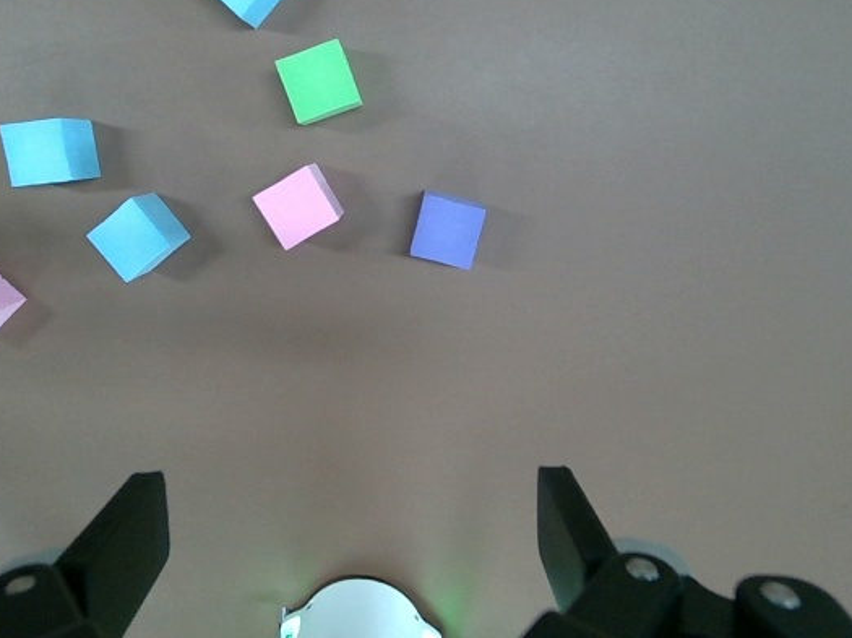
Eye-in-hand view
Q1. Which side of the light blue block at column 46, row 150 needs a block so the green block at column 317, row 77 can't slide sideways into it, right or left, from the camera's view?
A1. Right.

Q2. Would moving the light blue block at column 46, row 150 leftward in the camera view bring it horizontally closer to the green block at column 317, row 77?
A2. No.

